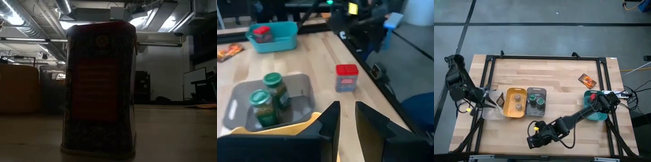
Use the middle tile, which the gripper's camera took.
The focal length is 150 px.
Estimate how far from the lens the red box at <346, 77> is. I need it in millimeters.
roughly 437 millimeters
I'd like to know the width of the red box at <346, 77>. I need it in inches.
roughly 2.5 inches
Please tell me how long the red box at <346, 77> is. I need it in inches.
roughly 3.7 inches
